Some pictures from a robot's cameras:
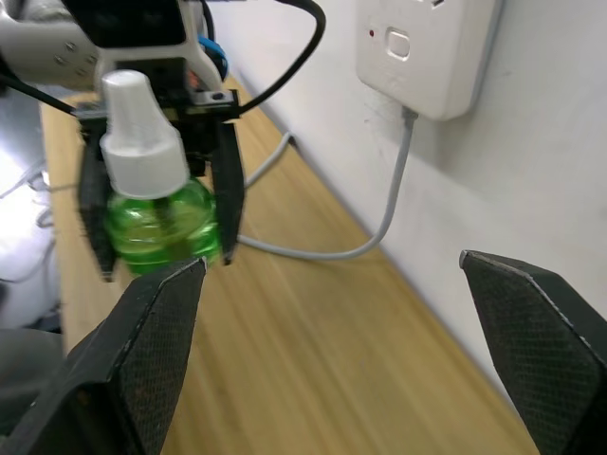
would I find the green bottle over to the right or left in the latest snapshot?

left

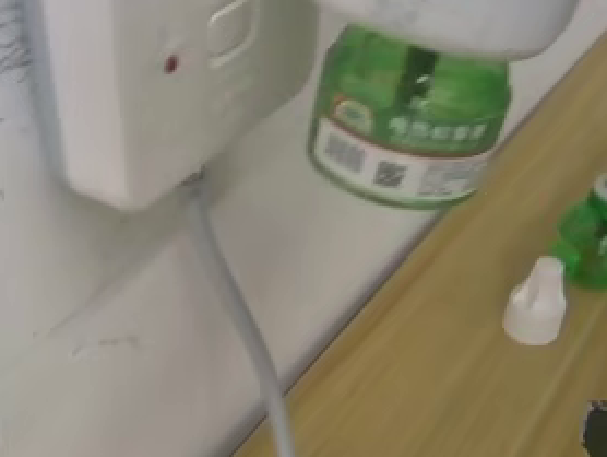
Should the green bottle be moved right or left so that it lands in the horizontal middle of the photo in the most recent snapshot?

left

